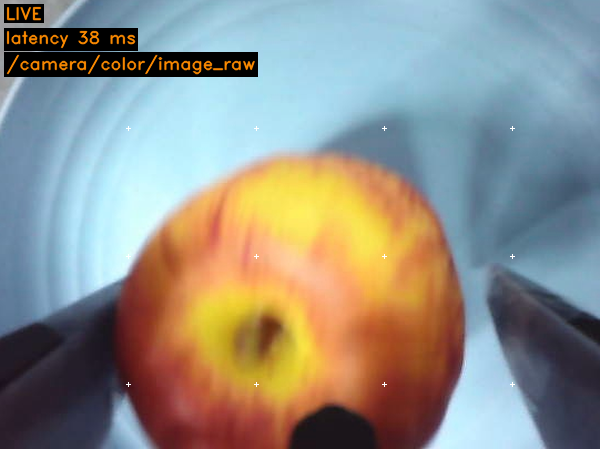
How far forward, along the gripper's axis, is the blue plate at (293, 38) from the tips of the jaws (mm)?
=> Moving straight along its axis, the tool tip reaches the level of the blue plate at (293, 38) after 33mm.
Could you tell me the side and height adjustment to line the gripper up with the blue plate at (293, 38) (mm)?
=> The alignment correction needed for the blue plate at (293, 38) in the end effector's frame is 9mm to the left and 59mm up.
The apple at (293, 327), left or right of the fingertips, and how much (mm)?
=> Compared with the fingertips, the apple at (293, 327) sits off to the side by 5mm to the left.
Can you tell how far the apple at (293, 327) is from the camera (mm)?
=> The z-distance from the camera to the apple at (293, 327) is 82mm.
